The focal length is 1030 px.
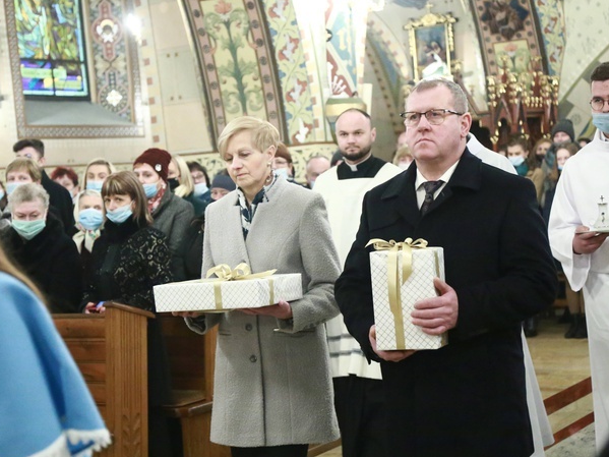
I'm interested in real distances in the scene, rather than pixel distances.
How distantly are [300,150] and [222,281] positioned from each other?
788 cm

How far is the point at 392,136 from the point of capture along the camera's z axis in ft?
76.2

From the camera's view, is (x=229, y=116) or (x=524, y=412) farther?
(x=229, y=116)

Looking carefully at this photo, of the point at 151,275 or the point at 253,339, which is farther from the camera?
the point at 151,275

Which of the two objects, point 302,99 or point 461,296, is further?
point 302,99

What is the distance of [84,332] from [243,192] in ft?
4.43

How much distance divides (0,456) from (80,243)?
223 inches

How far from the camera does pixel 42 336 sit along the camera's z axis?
5.68 ft

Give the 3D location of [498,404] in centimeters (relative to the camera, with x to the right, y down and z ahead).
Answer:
(59, 54, 314)

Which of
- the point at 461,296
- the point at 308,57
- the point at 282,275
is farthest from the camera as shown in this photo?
the point at 308,57

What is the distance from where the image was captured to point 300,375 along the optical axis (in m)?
3.87

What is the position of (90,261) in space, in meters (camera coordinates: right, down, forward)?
(-1.20, 0.18, 5.75)

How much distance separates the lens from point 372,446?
5400 mm

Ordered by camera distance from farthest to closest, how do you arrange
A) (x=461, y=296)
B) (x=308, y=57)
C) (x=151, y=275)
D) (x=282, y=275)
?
(x=308, y=57) → (x=151, y=275) → (x=282, y=275) → (x=461, y=296)

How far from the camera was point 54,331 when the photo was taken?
175cm

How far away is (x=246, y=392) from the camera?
3849 millimetres

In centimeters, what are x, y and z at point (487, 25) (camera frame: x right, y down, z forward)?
(319, -353, 1803)

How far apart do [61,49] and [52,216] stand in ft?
39.1

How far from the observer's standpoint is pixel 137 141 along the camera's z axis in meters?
17.6

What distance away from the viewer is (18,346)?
167 cm

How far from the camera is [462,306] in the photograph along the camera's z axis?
122 inches

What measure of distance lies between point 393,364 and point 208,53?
9236 millimetres

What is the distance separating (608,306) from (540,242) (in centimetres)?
178
